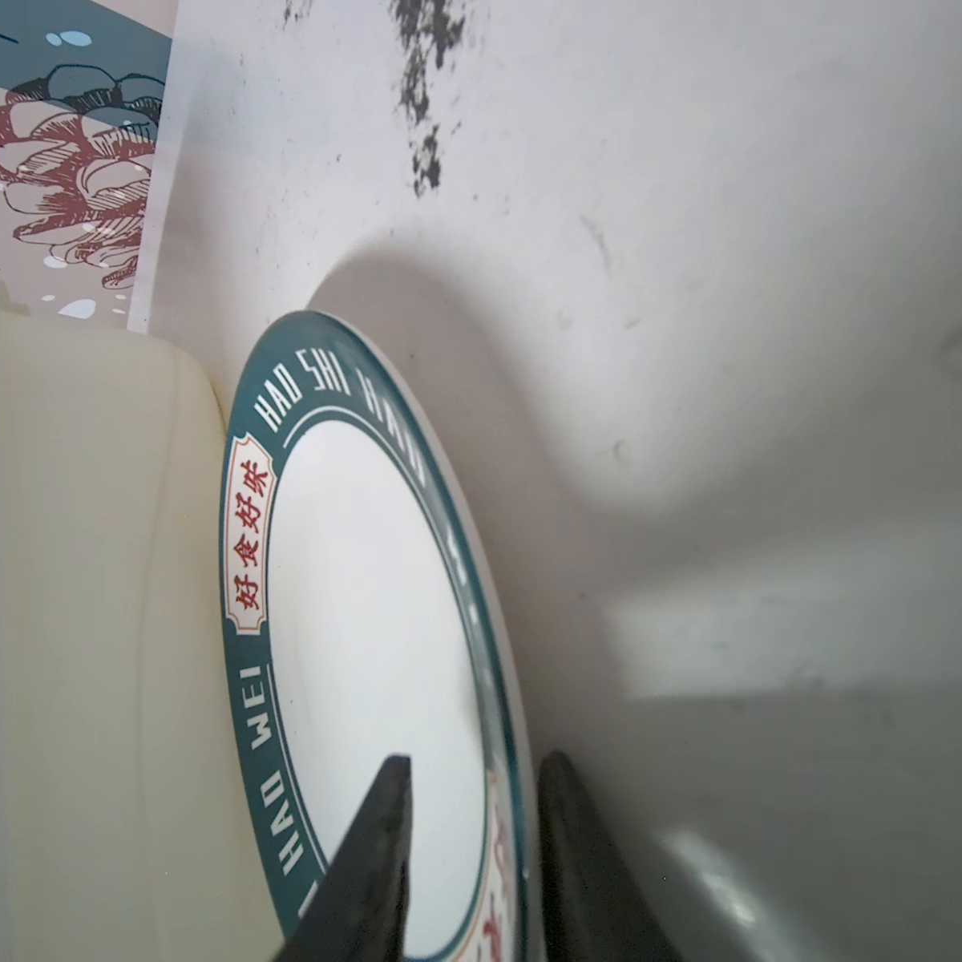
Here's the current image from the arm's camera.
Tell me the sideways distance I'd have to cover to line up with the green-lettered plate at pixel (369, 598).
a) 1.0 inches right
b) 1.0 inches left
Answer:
b)
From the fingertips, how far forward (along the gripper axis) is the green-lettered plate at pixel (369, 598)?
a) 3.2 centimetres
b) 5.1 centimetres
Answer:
b)
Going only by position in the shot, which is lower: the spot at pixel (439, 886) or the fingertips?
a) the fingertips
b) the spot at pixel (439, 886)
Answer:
b)
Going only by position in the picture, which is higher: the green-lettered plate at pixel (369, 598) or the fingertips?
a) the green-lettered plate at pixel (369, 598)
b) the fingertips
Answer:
a)
